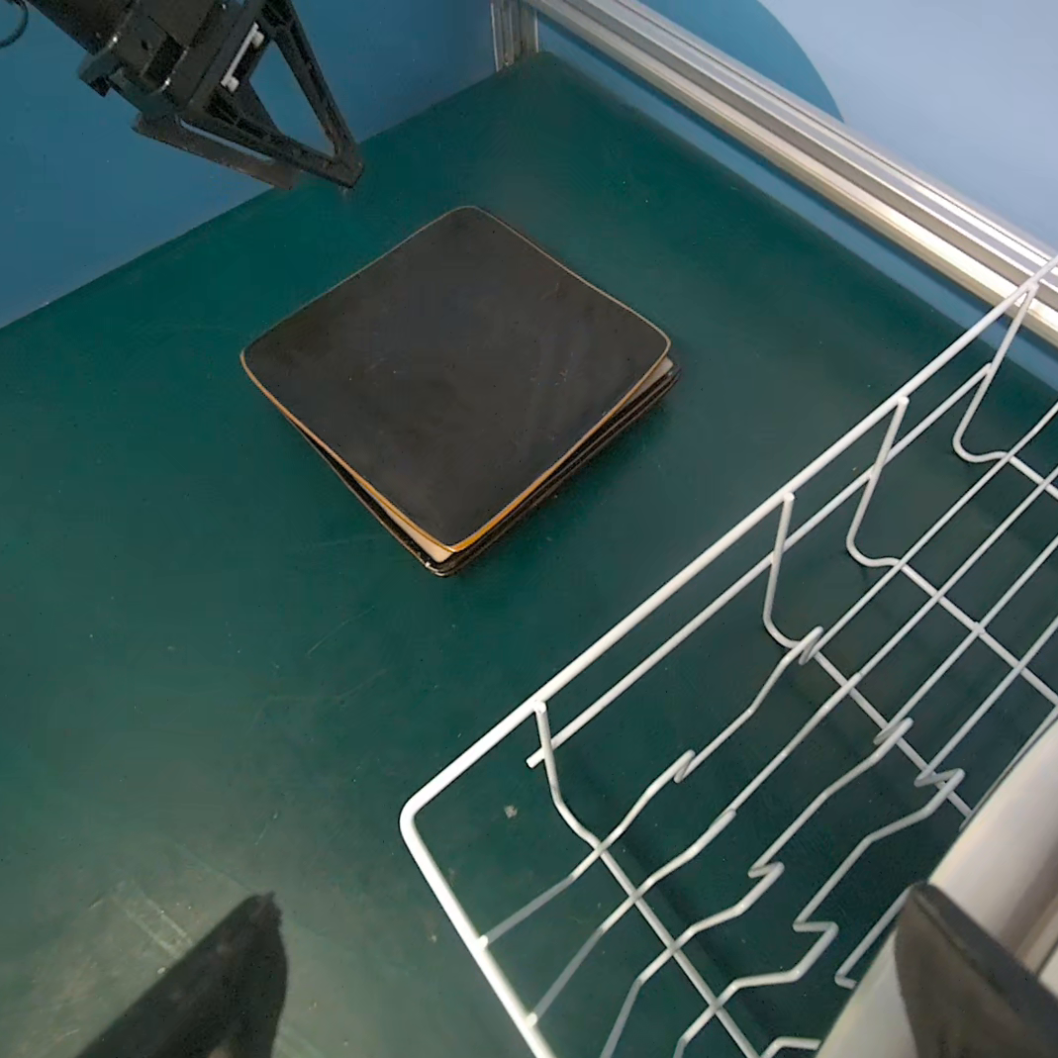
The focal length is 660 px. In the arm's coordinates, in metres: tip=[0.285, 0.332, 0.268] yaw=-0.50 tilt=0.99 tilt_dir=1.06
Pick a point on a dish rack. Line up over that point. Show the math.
Dish rack: at (903, 649)
Where the gripper would land: (560, 939)
Gap right in the image: about 0.193 m
Gap up in the image: about 0.132 m
Image right, in the arm's axes = (cos(yaw), sin(yaw)) = (cos(-0.50), sin(-0.50)) = (0.878, -0.479)
Image up, in the arm's axes = (-sin(yaw), cos(yaw)) = (0.479, 0.878)
Move = gap right * image right + gap up * image up = 0.193 * (0.878, -0.479) + 0.132 * (0.479, 0.878) = (0.233, 0.023) m
New position = tip + move = (0.285, 0.332) + (0.233, 0.023) = (0.518, 0.355) m
Length of the move = sqrt(0.233^2 + 0.023^2) = 0.234 m
Already lined up (within 0.02 m)? 0.234 >= 0.02, so no
